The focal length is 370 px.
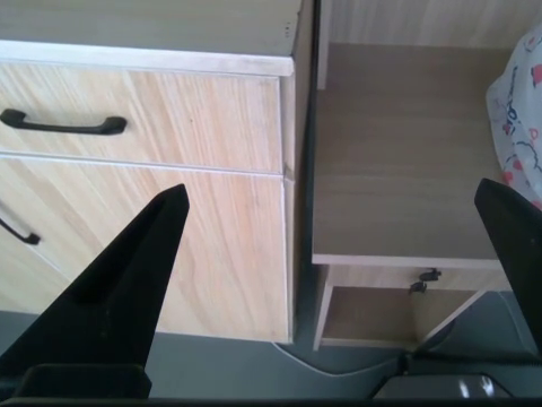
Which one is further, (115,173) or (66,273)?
(66,273)

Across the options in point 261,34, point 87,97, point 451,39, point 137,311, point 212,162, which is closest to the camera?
point 137,311

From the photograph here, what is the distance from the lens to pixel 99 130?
0.375 m

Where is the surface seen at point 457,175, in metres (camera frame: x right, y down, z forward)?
(0.284, -0.042, 0.549)

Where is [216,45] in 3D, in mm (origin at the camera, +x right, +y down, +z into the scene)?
(-43, -127, 308)

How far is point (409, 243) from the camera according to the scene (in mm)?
486

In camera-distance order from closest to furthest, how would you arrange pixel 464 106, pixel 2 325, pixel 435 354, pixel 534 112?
pixel 534 112 → pixel 464 106 → pixel 435 354 → pixel 2 325

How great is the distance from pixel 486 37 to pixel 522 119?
0.322 m

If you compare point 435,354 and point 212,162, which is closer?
point 212,162

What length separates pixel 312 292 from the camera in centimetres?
118.4

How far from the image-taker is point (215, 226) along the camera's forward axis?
53.5 centimetres

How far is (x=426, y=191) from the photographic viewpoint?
53.5cm

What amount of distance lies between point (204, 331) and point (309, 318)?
0.323 m

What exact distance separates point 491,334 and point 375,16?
96.5cm

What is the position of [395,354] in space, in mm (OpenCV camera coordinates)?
(367, 442, 1065)

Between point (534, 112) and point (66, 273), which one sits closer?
point (534, 112)

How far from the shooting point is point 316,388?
3.362ft

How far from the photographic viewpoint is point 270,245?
56.1 cm

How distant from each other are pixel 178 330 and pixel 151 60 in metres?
0.867

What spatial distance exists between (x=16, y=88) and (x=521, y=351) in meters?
1.313

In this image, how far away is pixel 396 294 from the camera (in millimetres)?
1047

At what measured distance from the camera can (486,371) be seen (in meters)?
1.021

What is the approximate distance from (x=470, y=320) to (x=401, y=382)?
30.3 centimetres
